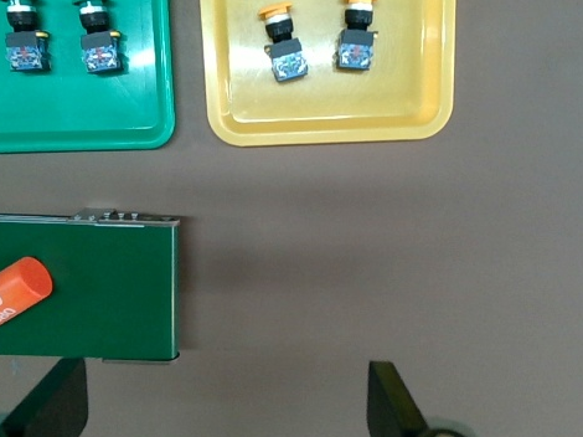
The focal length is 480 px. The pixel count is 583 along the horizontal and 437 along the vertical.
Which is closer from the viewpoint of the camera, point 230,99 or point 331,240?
point 230,99

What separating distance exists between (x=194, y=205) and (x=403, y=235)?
9.79 inches

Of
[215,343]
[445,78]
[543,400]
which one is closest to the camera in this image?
[445,78]

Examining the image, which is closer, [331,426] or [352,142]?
[352,142]

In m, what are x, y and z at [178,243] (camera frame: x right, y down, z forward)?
(-0.122, 0.027, 0.511)

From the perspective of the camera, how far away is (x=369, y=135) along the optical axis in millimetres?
530

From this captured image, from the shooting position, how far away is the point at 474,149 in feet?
1.835

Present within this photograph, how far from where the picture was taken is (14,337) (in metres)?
0.503

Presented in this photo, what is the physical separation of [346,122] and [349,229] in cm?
12.4

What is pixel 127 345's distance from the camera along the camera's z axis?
0.514 m

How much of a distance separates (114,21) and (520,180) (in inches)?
19.47

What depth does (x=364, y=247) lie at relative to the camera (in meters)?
0.576

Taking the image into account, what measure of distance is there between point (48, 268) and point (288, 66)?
1.083 feet

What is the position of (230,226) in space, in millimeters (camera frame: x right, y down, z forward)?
(-72, 9, 561)

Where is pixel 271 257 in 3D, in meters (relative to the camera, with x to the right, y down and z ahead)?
(-0.025, 0.046, 0.572)

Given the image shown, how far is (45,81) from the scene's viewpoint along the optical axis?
516mm

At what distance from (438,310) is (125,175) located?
0.407 meters

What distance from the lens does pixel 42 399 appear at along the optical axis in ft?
0.399

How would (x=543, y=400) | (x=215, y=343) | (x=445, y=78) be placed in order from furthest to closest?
(x=543, y=400) > (x=215, y=343) > (x=445, y=78)

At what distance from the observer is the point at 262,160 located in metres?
0.548

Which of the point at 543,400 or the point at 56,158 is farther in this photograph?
the point at 543,400

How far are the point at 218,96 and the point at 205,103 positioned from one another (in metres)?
0.025

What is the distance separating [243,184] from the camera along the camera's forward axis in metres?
0.552
